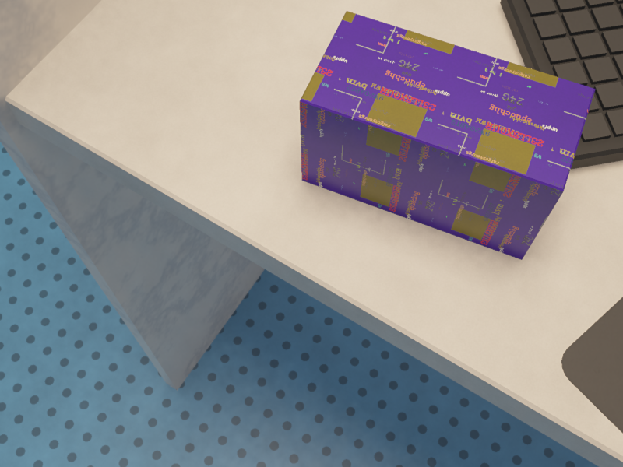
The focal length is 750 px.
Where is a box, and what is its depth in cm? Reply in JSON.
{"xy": [440, 133], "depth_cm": 35.5}
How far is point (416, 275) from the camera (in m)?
0.41
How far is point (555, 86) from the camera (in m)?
0.37
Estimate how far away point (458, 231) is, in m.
0.41
